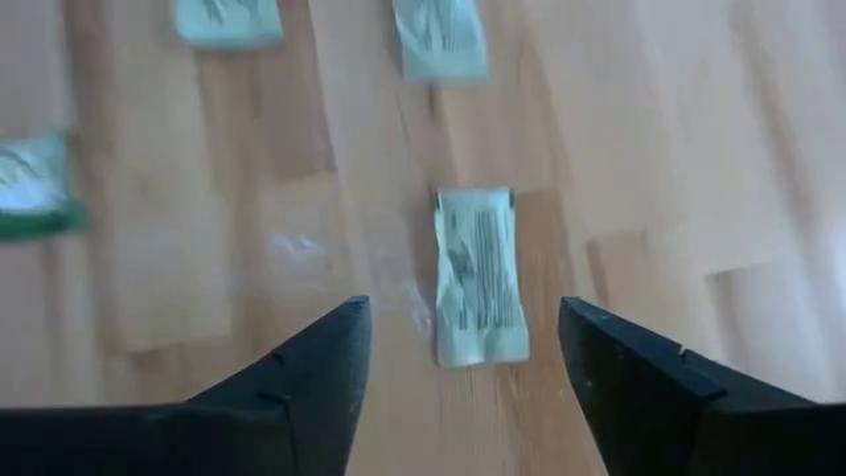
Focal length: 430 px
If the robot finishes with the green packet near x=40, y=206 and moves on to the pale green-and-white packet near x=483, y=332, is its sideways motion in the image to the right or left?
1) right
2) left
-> 1) right
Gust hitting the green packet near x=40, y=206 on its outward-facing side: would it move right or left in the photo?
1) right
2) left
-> 1) right
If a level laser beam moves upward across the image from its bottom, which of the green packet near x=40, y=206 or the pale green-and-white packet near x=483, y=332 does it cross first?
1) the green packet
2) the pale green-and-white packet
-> 2) the pale green-and-white packet
